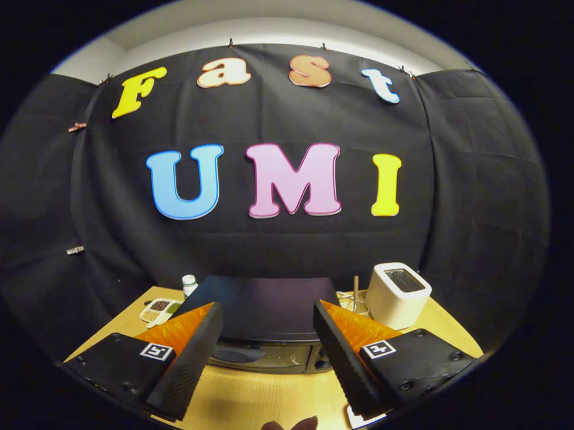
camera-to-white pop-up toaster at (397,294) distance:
39 cm
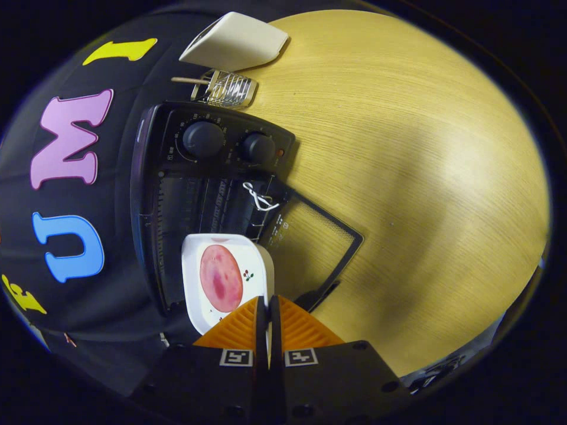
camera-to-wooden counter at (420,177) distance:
16 cm
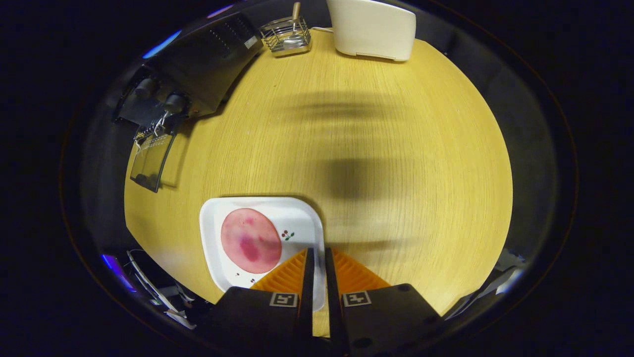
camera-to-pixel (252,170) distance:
18 cm
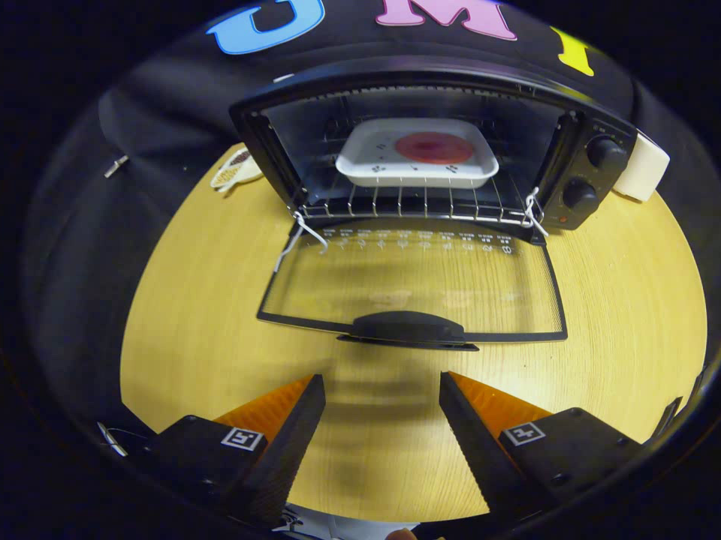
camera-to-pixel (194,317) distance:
27 cm
